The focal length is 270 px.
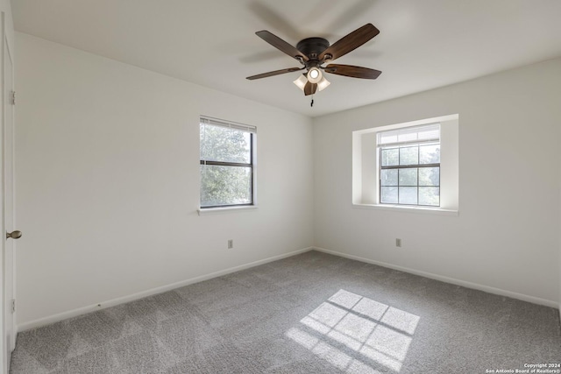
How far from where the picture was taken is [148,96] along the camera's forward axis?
9.57 ft

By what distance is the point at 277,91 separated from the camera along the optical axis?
3514 millimetres

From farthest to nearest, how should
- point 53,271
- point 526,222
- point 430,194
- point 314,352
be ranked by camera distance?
point 430,194 > point 526,222 > point 53,271 > point 314,352

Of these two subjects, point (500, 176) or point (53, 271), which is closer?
point (53, 271)

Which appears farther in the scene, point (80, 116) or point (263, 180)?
point (263, 180)

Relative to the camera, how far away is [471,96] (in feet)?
10.3

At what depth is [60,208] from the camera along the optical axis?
240 cm

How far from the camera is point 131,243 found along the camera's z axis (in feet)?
9.27

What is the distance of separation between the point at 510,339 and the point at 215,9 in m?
3.31

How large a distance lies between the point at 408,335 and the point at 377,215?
2.05m

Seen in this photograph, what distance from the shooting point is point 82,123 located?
251cm

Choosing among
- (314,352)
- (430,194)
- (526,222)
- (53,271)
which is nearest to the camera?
(314,352)

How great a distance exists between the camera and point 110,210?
2678 mm

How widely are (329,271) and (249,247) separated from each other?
3.82ft

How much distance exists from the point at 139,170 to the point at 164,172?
26 centimetres

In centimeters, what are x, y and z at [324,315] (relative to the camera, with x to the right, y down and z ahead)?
(41, 119, 252)

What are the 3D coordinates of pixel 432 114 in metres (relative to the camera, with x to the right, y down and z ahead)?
(1.92, -0.92, 3.45)

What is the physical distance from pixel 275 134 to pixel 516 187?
119 inches

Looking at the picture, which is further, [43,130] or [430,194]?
[430,194]

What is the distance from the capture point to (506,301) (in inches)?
110

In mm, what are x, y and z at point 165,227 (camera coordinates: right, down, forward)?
(-1296, 453, 3072)

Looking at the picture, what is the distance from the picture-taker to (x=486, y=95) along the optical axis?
9.91 feet

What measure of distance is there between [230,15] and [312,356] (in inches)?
98.7
